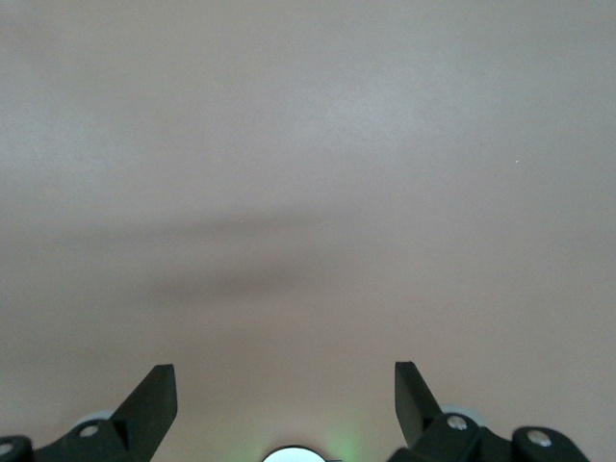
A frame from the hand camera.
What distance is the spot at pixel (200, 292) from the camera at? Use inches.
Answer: 26.3
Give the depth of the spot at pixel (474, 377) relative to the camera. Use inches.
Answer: 27.1
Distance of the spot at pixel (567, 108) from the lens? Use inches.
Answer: 23.0
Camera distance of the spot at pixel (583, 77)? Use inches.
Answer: 22.6
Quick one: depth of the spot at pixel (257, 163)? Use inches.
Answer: 24.2
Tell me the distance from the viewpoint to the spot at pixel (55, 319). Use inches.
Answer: 27.1
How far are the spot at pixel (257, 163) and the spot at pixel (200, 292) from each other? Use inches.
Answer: 9.9
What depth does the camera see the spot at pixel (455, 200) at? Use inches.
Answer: 24.4
